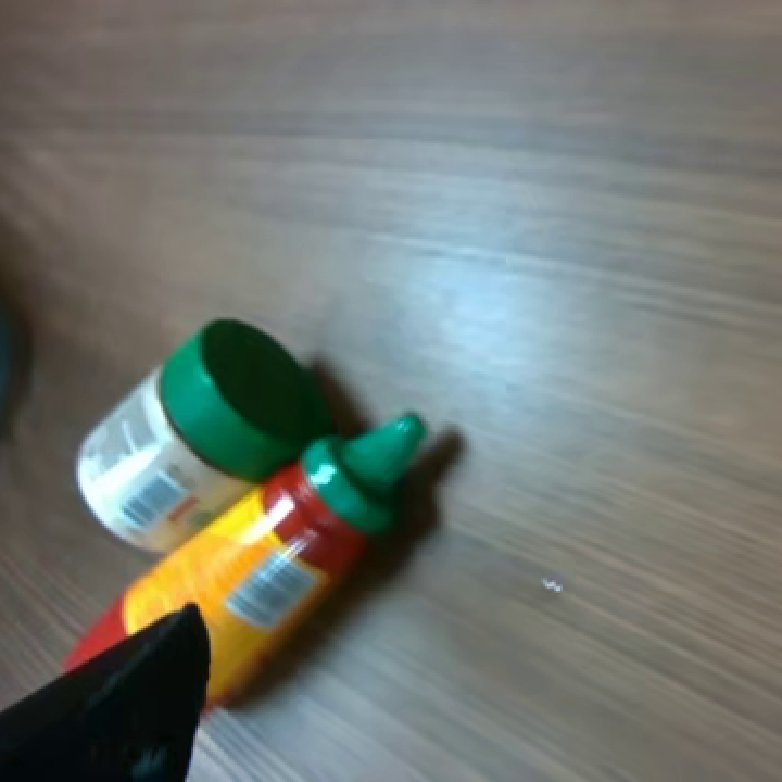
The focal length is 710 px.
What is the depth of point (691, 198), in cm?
25.1
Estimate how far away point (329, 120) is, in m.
0.341
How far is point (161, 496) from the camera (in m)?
0.270
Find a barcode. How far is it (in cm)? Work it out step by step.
Pixel: (281, 583)
Edges: (243, 620), (299, 565)
Size in the image = √((299 − 243)² + (620 − 565)²) = 78 px
Physical size ≈ 3.0 cm
Distance = focal length × physical size ÷ size in the image = 710 × 3.0 ÷ 78 = 27.3 cm
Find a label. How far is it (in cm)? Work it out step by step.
Pixel: (155, 492)
Edges: (105, 419), (197, 528)
Size in the image = √((197 − 105)² + (528 − 419)²) = 143 px
Physical size ≈ 5.7 cm
Distance = focal length × physical size ÷ size in the image = 710 × 5.7 ÷ 143 = 28.3 cm
